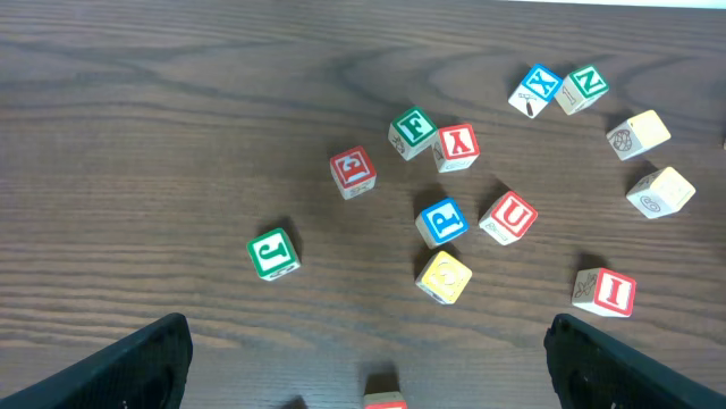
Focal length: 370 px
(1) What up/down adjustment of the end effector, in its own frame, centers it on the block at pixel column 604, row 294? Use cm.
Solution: 11.6 cm down.
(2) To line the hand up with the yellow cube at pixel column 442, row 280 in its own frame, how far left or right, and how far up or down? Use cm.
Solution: 6.0 cm to the right; 10.4 cm down.
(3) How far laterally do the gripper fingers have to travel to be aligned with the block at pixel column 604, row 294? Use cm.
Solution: 18.6 cm to the right.
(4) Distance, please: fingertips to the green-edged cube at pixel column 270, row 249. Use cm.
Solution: About 20.2 cm.
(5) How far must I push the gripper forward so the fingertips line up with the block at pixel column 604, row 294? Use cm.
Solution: About 15.4 cm.
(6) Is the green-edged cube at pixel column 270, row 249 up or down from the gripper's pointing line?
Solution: Down.
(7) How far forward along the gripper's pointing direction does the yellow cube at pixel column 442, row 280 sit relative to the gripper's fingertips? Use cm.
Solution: About 15.8 cm.
